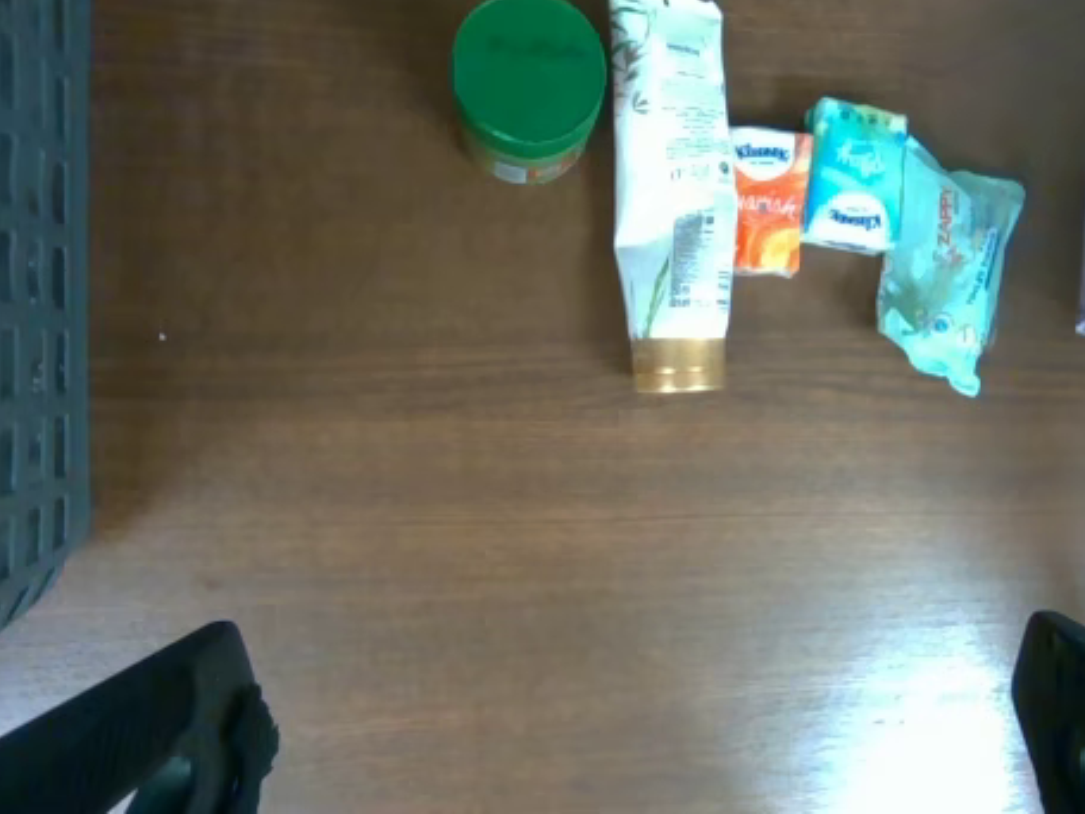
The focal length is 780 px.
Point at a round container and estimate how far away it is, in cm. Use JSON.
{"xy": [529, 55], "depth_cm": 32.8}
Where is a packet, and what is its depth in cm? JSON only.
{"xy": [941, 270], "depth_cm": 41.1}
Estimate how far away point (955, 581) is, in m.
0.460
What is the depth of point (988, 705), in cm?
46.6
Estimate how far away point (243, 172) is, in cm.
39.0
